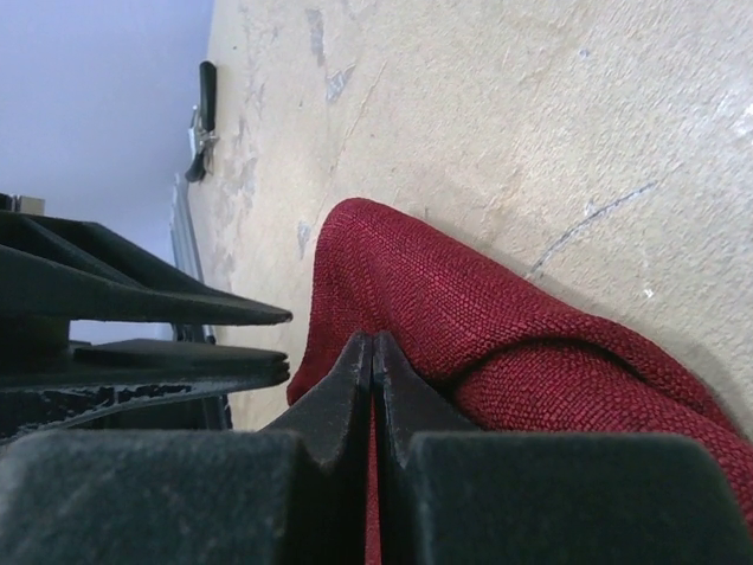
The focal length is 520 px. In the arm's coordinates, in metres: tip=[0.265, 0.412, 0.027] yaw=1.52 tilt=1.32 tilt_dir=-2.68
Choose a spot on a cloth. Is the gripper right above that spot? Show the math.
Cloth: at (540, 368)
Where the gripper would land: (417, 341)
Offset right in the picture ≈ 0.062 m
Offset up in the picture ≈ -0.006 m
Picture right, in the arm's axes = (cos(yaw), sin(yaw)) = (cos(1.52), sin(1.52)) = (0.051, 0.999)
Picture up, in the arm's axes = (-sin(yaw), cos(yaw)) = (-0.999, 0.051)
Move = offset right × picture right + offset up × picture up = 0.062 × (0.051, 0.999) + (-0.006) × (-0.999, 0.051) = (0.009, 0.062) m
New position = tip + move = (0.265, 0.412) + (0.009, 0.062) = (0.274, 0.474) m
Length of the move = √(0.009² + 0.062²) = 0.063 m
Lined up (within 0.02 m)? 0.063 ≥ 0.02, so no
